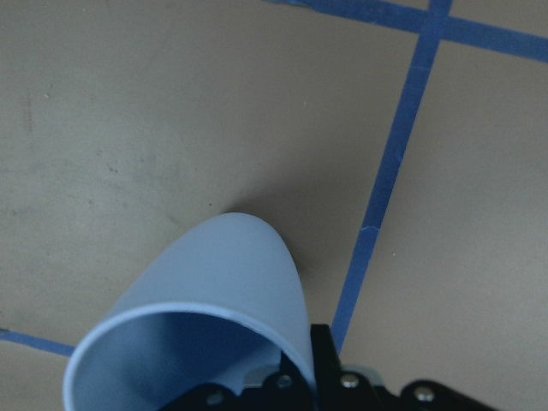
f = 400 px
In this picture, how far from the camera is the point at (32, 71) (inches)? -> 7.9 inches.
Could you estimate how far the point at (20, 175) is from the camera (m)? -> 0.222 meters.
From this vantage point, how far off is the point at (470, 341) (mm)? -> 230 millimeters.
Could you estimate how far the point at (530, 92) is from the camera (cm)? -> 18.2 centimeters.
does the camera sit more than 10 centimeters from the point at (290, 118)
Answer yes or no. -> Yes.
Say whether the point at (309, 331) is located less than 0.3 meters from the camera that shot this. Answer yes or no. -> Yes.
